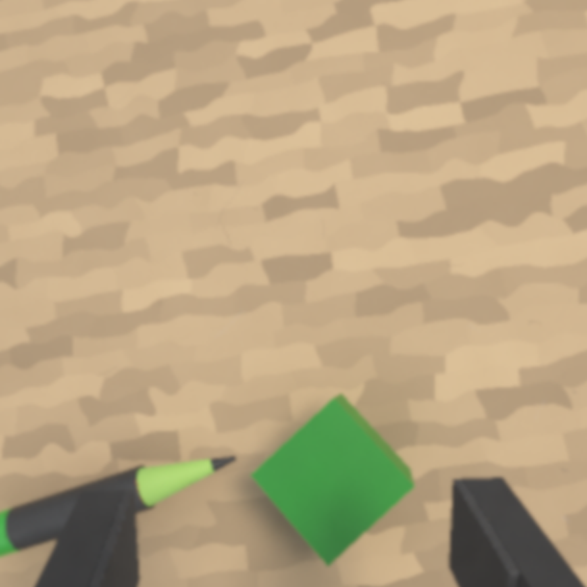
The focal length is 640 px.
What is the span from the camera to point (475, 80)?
0.263m

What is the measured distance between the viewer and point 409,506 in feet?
0.812

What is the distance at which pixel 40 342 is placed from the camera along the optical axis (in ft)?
0.908

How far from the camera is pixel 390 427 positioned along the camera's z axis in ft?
0.826

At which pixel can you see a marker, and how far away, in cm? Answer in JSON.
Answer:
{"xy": [55, 508], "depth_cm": 25.0}

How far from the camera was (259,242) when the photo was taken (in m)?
0.268

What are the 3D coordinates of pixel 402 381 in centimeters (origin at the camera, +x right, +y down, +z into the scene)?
(4.3, 3.5, 25.3)

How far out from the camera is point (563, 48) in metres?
0.259

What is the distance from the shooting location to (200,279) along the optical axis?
0.885 feet

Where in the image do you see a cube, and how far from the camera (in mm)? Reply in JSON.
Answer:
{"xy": [334, 479], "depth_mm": 215}

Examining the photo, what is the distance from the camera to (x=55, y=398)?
27.3 centimetres

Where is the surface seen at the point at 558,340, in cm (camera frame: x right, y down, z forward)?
(10.1, 1.8, 24.7)
